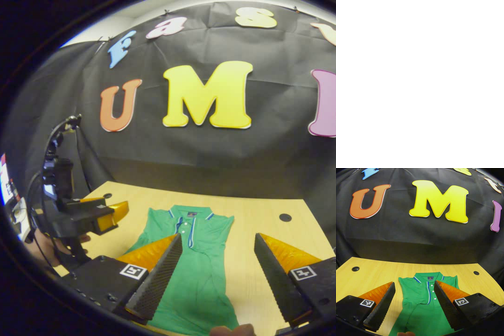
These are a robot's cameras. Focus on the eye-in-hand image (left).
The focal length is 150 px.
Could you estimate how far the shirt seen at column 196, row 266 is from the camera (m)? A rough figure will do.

approx. 0.31 meters

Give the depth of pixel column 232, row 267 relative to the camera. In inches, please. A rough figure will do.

approx. 11 inches

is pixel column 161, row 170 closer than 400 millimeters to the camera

no

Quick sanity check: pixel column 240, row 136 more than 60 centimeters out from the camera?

no

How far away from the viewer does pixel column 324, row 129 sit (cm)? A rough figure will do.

approx. 29 centimeters

